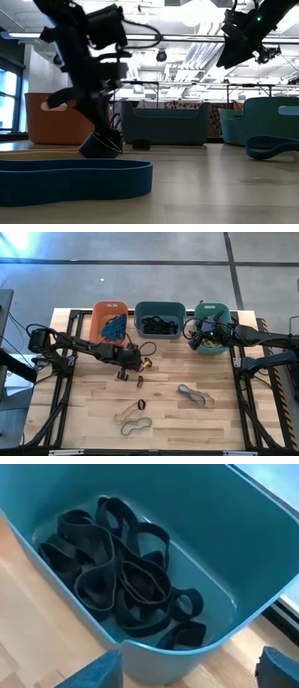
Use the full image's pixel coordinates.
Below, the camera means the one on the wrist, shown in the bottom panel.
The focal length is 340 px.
* **camera-to-slate basket at 261,533 distance (centimetres):** 32.4
* **camera-to-surface at 23,503 distance (centimetres):** 36.7
* **camera-to-surface at 272,541 distance (centimetres):** 31.4
* **camera-to-surface at 284,473 distance (centimetres):** 201.8
* **camera-to-surface at 87,643 distance (centimetres):** 32.9
* **camera-to-surface at 281,683 distance (centimetres):** 8.3
* **point-to-point distance the slate basket at 261,533–the surface at 272,541 (centimetres):** 1.5
